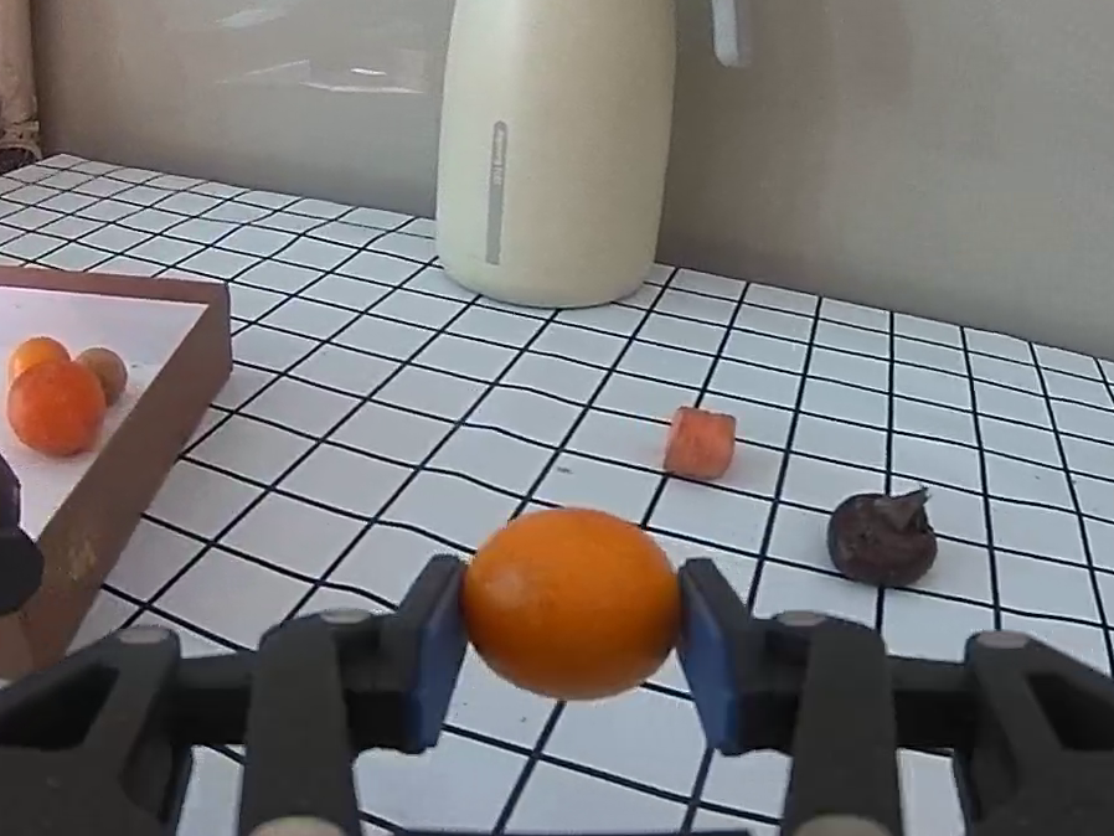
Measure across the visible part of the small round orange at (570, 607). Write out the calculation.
Actual size ≈ 2.9 cm
Endpoints: (570, 509), (570, 698)
Size in pixels = 698 − 509 = 189 px
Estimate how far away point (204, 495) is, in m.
0.344
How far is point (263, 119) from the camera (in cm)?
69.6
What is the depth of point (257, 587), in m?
0.303
